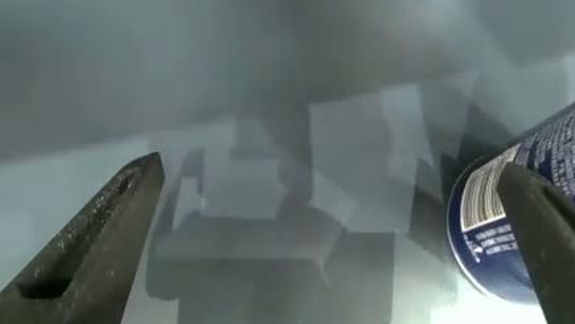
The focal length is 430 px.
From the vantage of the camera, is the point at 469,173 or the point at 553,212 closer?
the point at 553,212

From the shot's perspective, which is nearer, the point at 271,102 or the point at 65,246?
the point at 65,246

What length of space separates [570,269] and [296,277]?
0.311 ft

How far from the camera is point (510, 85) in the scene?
0.640 feet

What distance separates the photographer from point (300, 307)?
0.526 ft

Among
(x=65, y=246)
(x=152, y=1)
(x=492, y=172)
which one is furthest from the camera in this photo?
(x=152, y=1)

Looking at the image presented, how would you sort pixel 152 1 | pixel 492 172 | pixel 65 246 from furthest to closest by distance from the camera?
pixel 152 1 → pixel 492 172 → pixel 65 246

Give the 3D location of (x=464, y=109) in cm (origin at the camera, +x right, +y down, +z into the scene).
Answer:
(7.8, -2.3, 19.0)

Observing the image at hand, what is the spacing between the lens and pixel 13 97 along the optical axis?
0.575 feet

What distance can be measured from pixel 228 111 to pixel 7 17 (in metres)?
0.099

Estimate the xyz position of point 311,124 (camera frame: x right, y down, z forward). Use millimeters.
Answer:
(10, -15, 182)

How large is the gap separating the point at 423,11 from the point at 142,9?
125mm

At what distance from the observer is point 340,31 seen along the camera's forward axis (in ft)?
0.646

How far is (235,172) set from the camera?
0.174 meters

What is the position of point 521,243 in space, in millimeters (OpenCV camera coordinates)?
(64, 22, 115)

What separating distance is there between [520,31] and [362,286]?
0.140 meters

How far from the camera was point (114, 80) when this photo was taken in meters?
0.181

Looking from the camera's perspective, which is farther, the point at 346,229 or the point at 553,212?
the point at 346,229

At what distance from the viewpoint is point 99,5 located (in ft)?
0.624

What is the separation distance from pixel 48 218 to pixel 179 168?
51 millimetres

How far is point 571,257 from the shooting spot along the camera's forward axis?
0.092 m

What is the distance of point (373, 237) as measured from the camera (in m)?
0.170

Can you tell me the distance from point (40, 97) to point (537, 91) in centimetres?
21.1
